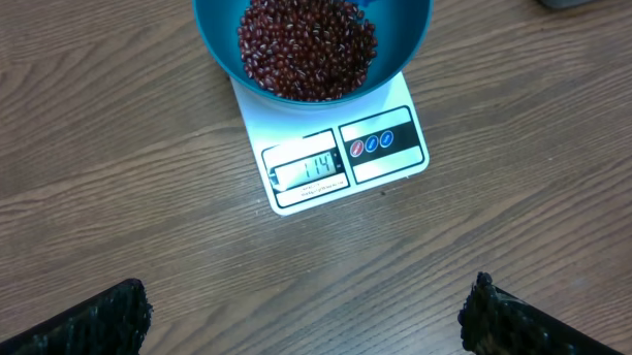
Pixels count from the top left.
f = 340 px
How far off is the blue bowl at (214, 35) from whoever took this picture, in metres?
0.244
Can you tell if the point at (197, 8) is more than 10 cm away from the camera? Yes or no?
Yes
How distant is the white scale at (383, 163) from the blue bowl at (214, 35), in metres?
0.175
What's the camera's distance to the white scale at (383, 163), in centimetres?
30.6
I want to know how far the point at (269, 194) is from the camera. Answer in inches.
11.8
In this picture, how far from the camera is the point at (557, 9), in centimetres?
34.6
